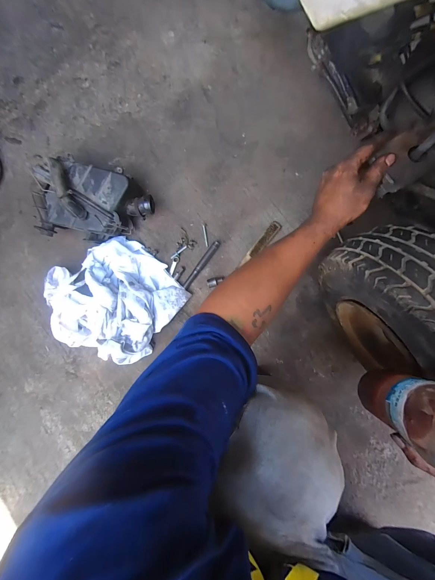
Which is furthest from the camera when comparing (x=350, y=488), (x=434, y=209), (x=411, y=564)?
(x=350, y=488)

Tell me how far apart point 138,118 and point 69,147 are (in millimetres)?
202

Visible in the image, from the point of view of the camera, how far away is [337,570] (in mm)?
293

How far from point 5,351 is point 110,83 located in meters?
0.767

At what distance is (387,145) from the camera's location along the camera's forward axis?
1.166 ft

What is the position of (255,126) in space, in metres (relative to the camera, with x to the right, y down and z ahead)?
(0.097, -0.418, 0.639)

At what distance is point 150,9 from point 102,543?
39.44 inches

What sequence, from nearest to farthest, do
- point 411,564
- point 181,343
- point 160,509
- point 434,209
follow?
point 160,509, point 181,343, point 411,564, point 434,209

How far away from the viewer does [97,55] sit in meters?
0.658

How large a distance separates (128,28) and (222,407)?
92.8 centimetres

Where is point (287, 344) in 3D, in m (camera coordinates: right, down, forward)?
(0.170, 0.132, 0.606)

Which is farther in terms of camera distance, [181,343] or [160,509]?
[181,343]

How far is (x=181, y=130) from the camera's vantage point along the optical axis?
650 mm

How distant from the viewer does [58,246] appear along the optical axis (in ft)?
2.184

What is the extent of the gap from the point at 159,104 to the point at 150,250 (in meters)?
0.386

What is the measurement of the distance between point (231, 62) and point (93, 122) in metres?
0.391

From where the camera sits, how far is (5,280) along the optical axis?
26.79 inches

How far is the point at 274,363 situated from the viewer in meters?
0.601

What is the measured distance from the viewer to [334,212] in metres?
0.345

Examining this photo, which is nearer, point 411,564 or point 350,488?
point 411,564

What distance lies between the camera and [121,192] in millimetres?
563

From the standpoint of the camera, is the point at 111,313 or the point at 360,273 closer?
the point at 360,273

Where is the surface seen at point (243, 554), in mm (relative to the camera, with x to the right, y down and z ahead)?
(16, 165, 156)
